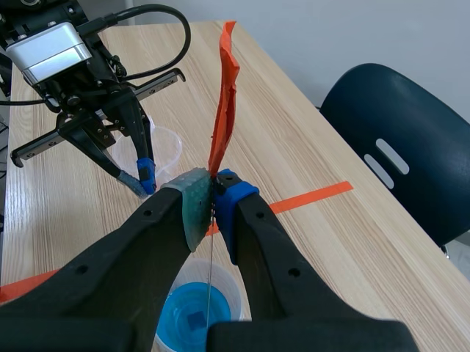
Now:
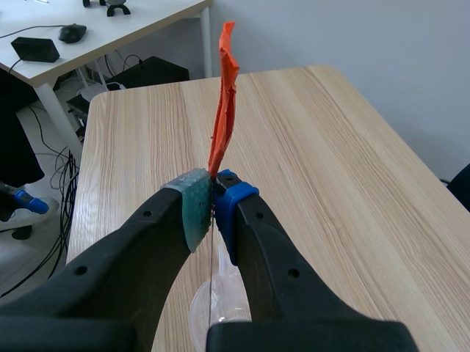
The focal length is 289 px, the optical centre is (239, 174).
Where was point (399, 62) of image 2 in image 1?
[292, 23]
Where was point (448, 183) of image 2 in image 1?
[319, 108]
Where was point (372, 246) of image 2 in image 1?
[254, 134]
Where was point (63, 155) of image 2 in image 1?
out of view
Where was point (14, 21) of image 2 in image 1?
out of view
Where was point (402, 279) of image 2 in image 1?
[271, 151]
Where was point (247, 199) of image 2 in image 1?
on the gripper
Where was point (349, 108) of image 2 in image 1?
[247, 51]
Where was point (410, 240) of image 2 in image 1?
[280, 130]
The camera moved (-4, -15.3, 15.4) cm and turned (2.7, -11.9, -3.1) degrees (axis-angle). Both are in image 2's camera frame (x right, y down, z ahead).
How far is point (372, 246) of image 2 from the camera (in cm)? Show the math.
Match in image 1: (254, 134)
Lens distortion: small
With the camera's turn undone = (254, 134) rotated by (-2.7, 11.9, 3.1) degrees = (317, 149)
Disparity in y = 149 - 246 = -97 px
Pixels from centre = 149 - 174 = -25 px
Depth = (focal length * move down - pixels from centre * move ahead) / disparity = (289 * (-15.3) - (-25) * 15.4) / (-97) = (-4421.7 - (-385)) / (-97) = -4036.7 / (-97) = 41.6 cm
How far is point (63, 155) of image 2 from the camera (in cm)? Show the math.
Match in image 1: out of view, so can't triangulate
Depth ~ 164.1 cm
